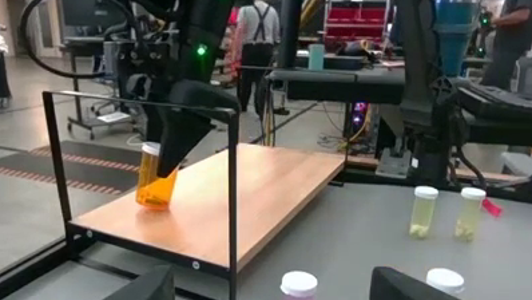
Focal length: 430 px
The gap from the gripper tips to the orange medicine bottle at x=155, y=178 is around 15.5 inches.
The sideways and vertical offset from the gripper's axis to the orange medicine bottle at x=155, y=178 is 4.0 inches to the left and 3.1 inches down.
